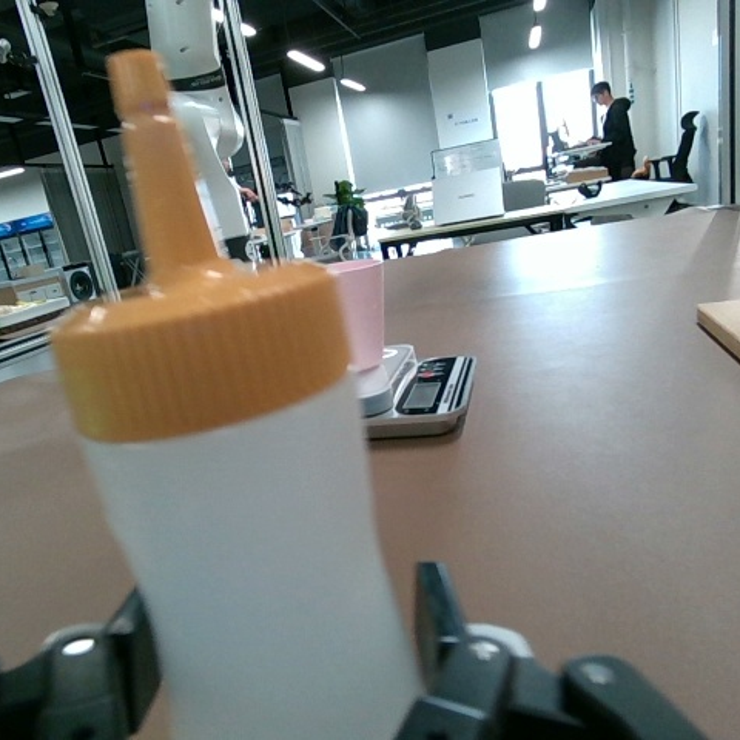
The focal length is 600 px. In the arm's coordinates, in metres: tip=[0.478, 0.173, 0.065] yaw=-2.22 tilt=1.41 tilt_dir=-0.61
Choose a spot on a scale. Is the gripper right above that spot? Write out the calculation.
Scale: pixel (409, 396)
Where the gripper would land: below the picture
Offset right in the picture: about 0.058 m
Offset up in the picture: about 0.290 m
Picture right, in the arm's axes = (cos(yaw), sin(yaw)) = (cos(-2.22), sin(-2.22)) = (-0.605, -0.797)
Picture up, in the arm's axes = (-sin(yaw), cos(yaw)) = (0.797, -0.605)
Move = offset right * picture right + offset up * picture up = 0.058 * (-0.605, -0.797) + 0.290 * (0.797, -0.605) = (0.196, -0.222) m
New position = tip + move = (0.478, 0.173) + (0.196, -0.222) = (0.674, -0.049) m
Length of the move = sqrt(0.196^2 + (-0.222)^2) = 0.296 m
Lined up (within 0.02 m)? 0.296 >= 0.02, so no
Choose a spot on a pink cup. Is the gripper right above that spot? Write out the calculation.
Pink cup: pixel (361, 276)
Where the gripper would land: below the picture
Offset right in the picture: about 0.039 m
Offset up in the picture: about 0.313 m
Picture right, in the arm's axes = (cos(yaw), sin(yaw)) = (cos(-2.22), sin(-2.22)) = (-0.605, -0.797)
Picture up, in the arm's axes = (-sin(yaw), cos(yaw)) = (0.797, -0.605)
Move = offset right * picture right + offset up * picture up = 0.039 * (-0.605, -0.797) + 0.313 * (0.797, -0.605) = (0.226, -0.220) m
New position = tip + move = (0.478, 0.173) + (0.226, -0.220) = (0.704, -0.047) m
Length of the move = sqrt(0.226^2 + (-0.220)^2) = 0.315 m
Lined up (within 0.02 m)? 0.315 >= 0.02, so no
